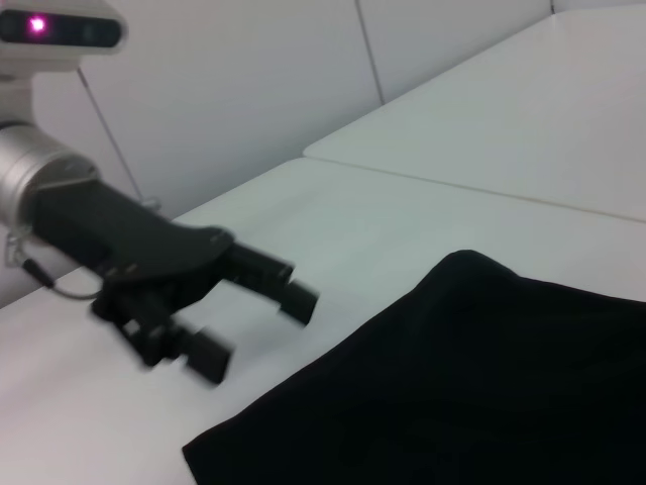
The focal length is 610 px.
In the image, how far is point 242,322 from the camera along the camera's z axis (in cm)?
50.3

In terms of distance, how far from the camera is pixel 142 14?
2.424 ft

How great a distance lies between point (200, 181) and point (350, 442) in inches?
22.10

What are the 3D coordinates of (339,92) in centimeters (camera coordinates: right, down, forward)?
(1.6, -22.5, 91.1)

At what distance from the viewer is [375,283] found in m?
0.491

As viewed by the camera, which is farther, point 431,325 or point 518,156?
point 518,156

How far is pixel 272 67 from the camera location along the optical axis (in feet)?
2.767

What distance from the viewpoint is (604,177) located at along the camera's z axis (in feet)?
1.734

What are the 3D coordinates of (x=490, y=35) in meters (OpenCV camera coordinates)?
(0.268, -0.347, 1.029)

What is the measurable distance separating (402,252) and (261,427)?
0.709 ft

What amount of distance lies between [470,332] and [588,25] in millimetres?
739

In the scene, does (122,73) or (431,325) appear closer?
(431,325)

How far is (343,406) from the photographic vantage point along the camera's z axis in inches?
14.30

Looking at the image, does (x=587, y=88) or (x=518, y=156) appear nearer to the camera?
(x=518, y=156)

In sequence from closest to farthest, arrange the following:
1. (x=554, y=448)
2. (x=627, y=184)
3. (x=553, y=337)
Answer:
(x=554, y=448) → (x=553, y=337) → (x=627, y=184)

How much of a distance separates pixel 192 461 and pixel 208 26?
58.9 cm

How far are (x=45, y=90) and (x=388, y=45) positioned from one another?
489 millimetres

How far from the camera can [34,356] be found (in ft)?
1.837

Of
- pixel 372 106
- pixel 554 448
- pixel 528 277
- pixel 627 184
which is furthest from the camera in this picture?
pixel 372 106

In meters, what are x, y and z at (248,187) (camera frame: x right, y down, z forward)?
(-0.106, -0.074, 0.803)

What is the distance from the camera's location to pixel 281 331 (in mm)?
473

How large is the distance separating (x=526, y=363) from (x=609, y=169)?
260 mm

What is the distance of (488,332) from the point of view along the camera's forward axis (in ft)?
1.288
